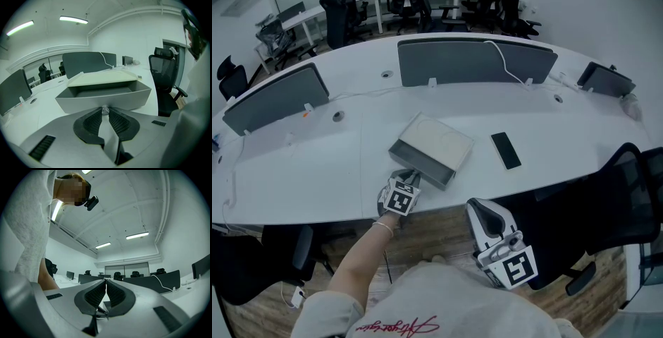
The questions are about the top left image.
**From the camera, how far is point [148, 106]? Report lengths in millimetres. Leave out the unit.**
127

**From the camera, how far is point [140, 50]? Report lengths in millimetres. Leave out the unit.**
1566

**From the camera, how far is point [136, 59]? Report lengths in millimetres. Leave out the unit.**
1804

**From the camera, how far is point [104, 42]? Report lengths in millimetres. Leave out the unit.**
2403

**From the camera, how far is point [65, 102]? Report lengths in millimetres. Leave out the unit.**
99

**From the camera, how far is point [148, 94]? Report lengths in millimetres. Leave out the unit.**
103

